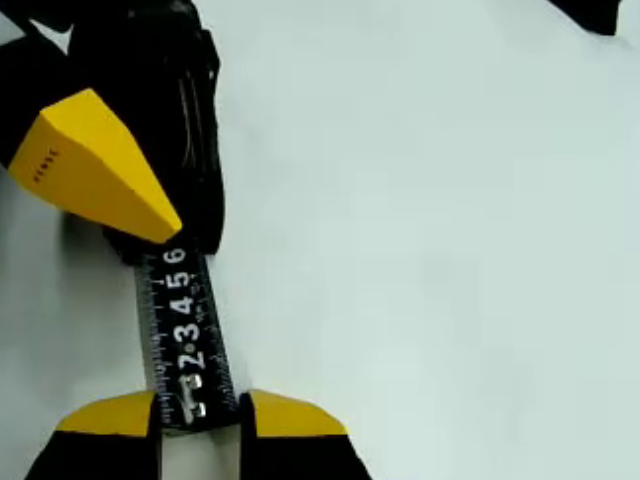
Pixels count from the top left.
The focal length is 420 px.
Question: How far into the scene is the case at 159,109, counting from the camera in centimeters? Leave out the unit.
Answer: 11.2

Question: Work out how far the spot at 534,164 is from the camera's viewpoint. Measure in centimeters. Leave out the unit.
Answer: 21.5

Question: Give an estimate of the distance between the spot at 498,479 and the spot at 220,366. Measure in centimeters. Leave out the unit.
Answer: 11.3

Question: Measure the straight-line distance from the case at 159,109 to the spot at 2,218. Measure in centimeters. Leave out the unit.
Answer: 10.7

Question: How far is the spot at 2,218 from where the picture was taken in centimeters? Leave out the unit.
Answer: 14.9

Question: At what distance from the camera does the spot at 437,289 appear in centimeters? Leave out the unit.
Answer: 16.5

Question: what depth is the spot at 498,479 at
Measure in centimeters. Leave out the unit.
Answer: 12.8

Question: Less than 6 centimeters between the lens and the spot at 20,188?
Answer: No.

